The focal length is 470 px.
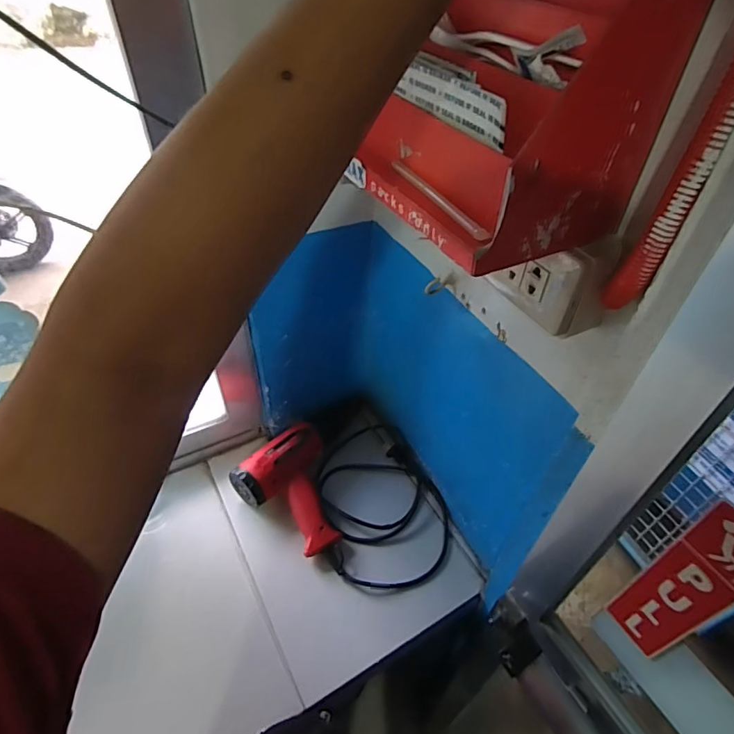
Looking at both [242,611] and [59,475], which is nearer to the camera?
[59,475]

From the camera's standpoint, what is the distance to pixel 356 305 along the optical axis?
752 millimetres

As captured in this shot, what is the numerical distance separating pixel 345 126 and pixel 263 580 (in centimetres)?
65.3

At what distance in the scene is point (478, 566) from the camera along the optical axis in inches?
28.06

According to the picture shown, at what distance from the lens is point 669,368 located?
273mm

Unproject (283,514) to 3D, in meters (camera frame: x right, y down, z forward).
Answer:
(-0.132, 0.235, 0.769)

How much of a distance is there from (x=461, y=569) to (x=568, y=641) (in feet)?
0.73

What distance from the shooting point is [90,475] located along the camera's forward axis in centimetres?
18.2

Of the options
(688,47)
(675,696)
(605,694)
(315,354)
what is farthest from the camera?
(315,354)

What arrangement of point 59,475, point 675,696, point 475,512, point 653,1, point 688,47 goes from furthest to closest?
1. point 475,512
2. point 675,696
3. point 688,47
4. point 653,1
5. point 59,475

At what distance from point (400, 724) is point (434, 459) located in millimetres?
887

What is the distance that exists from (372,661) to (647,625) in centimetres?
37.8

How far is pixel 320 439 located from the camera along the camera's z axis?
2.770ft

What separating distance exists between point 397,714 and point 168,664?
870 millimetres

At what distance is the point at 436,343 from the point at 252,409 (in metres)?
0.35

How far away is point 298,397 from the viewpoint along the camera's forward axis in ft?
2.72

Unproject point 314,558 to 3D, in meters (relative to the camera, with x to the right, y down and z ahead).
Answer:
(-0.076, 0.285, 0.709)

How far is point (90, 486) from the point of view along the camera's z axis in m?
0.18

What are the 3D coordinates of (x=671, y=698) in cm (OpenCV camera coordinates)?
(25.9, 28.2, 37.8)

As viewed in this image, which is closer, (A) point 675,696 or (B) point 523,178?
(B) point 523,178

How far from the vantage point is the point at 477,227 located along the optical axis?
0.29m

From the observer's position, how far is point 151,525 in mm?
725

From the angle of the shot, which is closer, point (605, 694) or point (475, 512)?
point (605, 694)
